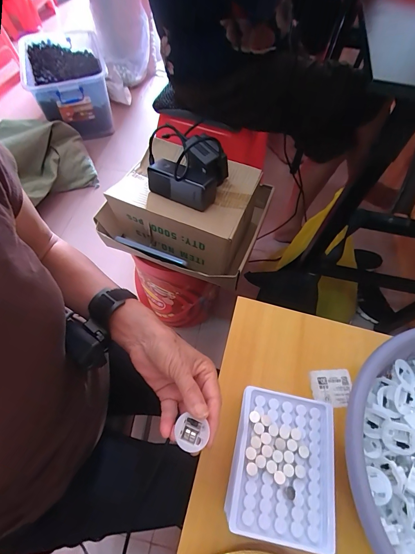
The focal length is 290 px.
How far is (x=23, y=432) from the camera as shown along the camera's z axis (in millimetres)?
292

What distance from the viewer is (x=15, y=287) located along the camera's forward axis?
0.236 meters

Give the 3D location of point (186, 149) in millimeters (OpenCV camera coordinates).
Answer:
(-37, -230, 534)

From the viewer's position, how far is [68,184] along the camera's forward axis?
45.53 inches

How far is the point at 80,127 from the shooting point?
123.3cm

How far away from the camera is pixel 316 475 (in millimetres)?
297

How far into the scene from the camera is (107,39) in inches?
51.85

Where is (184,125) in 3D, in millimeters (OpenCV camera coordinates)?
(-56, -372, 723)

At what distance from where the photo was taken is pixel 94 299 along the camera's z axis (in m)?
0.347

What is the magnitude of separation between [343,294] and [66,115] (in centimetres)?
125.5

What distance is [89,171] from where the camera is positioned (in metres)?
1.163

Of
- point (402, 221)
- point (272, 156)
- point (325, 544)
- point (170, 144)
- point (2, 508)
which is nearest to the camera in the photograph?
point (325, 544)

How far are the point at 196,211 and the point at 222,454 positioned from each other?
15.42 inches

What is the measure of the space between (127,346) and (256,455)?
0.568ft

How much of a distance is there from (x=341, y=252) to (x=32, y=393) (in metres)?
0.602

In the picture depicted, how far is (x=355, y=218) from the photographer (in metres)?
0.602

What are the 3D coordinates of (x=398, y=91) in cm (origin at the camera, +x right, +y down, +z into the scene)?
(22.2, -21.6, 34.3)

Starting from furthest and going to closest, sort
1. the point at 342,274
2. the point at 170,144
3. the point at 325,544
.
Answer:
1. the point at 342,274
2. the point at 170,144
3. the point at 325,544

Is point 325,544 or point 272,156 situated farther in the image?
point 272,156

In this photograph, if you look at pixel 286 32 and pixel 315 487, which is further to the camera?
pixel 286 32

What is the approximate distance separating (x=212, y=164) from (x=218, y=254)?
6.36 inches

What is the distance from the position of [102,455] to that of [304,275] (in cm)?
56.6
